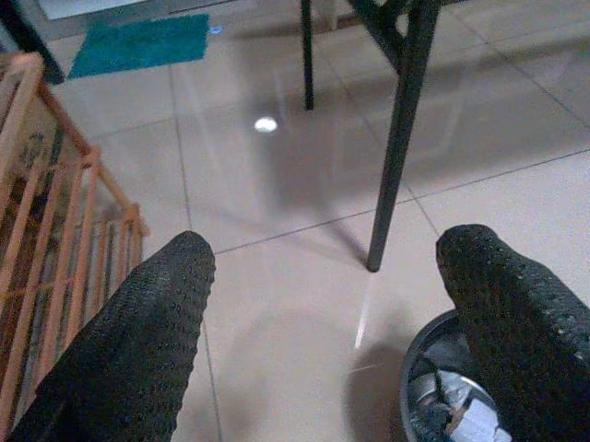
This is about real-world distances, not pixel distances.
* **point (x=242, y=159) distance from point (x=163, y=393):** 101.0 centimeters.
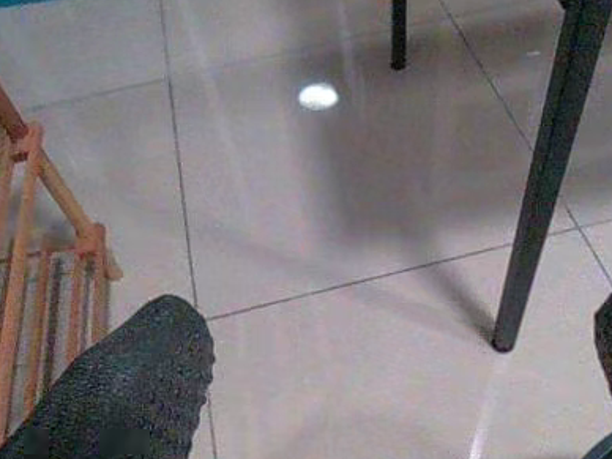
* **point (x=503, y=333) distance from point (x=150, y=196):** 58.9 centimeters.
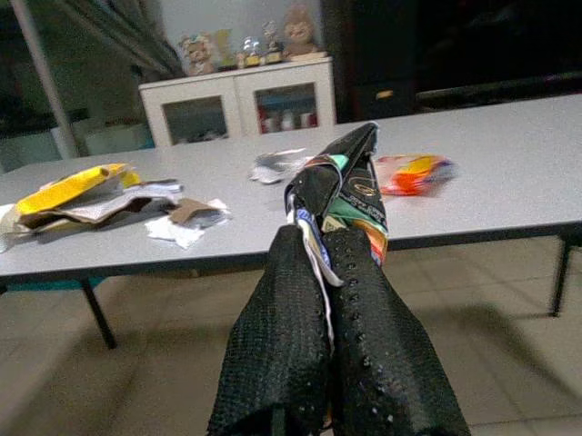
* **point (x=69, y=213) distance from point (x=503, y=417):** 104.3 centimeters.
